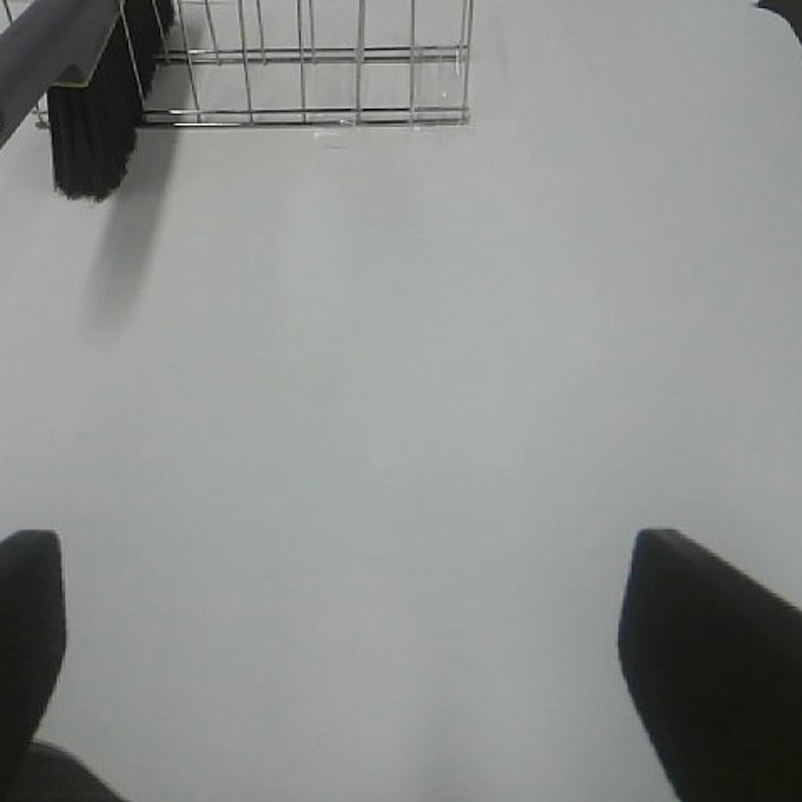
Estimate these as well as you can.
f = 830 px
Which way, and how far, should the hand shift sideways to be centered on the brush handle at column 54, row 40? left by 0.143 m
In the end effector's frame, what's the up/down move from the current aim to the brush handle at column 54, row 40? up by 0.077 m
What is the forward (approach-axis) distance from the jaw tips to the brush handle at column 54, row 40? 0.374 m
